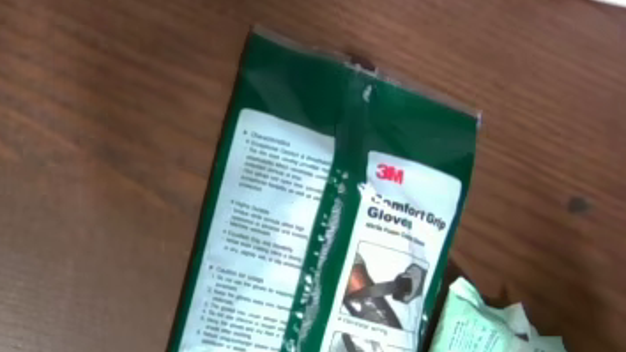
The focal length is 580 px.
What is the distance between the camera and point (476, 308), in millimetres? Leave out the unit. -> 323
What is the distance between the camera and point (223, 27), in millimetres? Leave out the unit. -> 296
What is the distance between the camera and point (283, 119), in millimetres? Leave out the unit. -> 293
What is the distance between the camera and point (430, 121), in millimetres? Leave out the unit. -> 321
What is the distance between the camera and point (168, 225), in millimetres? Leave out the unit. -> 277
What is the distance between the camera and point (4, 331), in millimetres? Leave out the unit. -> 242
